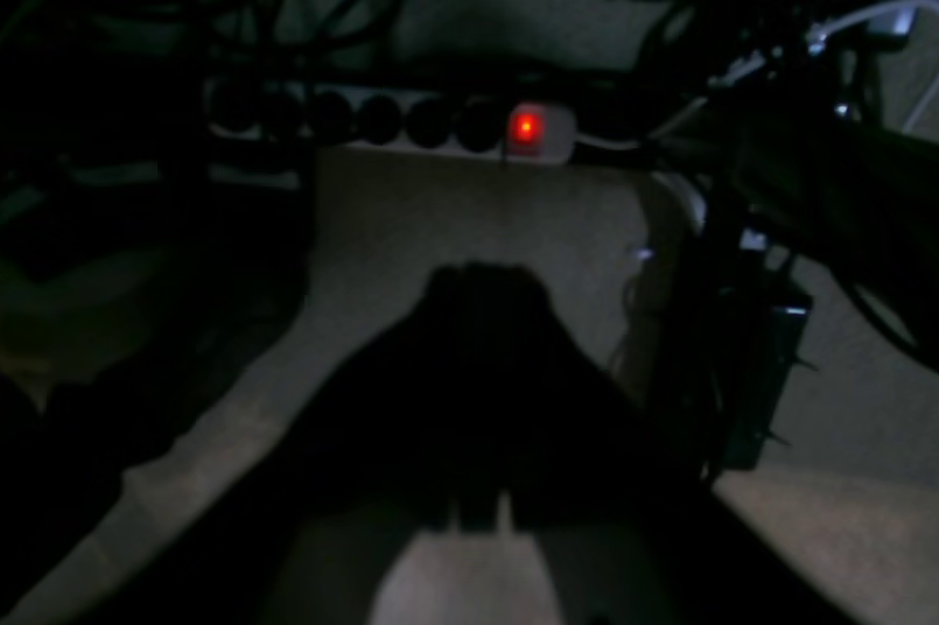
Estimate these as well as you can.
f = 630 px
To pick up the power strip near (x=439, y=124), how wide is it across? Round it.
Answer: ~0.05 m
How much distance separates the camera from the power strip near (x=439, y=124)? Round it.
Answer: ~0.53 m
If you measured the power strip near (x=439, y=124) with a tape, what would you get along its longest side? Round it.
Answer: ~0.31 m
